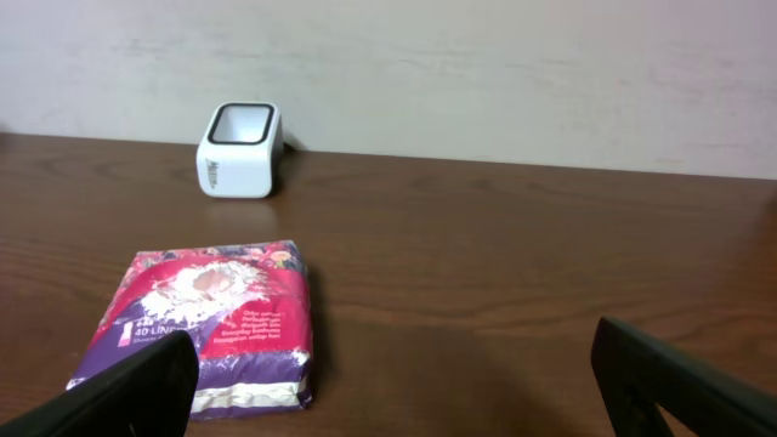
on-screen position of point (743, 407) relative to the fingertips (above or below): below
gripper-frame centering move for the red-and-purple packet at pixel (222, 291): left by 0.11 meters and down by 0.08 meters
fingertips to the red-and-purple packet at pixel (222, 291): 0.19 meters
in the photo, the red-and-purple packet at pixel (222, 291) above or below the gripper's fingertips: above
